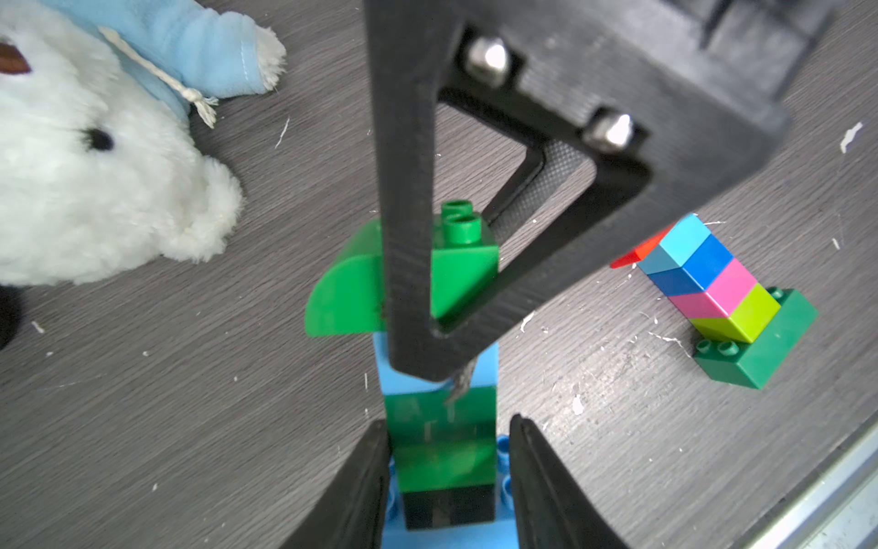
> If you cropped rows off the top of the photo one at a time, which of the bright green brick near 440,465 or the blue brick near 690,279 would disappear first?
the blue brick
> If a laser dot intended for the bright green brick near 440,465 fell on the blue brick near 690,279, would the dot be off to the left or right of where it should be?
right
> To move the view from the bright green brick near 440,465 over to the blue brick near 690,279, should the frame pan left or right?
right
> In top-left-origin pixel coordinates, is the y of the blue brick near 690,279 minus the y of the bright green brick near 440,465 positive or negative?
negative
